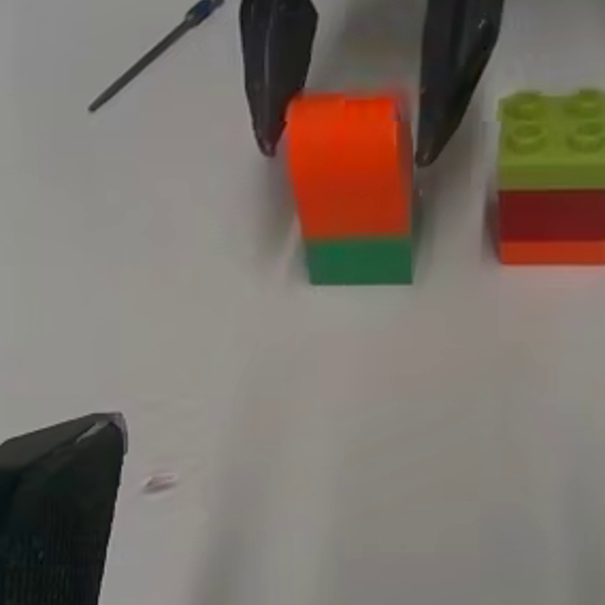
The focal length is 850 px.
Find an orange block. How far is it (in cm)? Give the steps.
Position in the image: (348, 141)
Opposite edges: (346, 95), (351, 237)
Apparent size = sqrt((351 - 346)**2 + (237 - 95)**2) = 142 px
True size ~ 4.0 cm
Distance = focal length * true size / apparent size = 850 * 4.0 / 142 = 23.9 cm
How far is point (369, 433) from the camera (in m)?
0.214
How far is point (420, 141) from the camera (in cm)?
24.5
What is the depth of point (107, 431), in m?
0.097
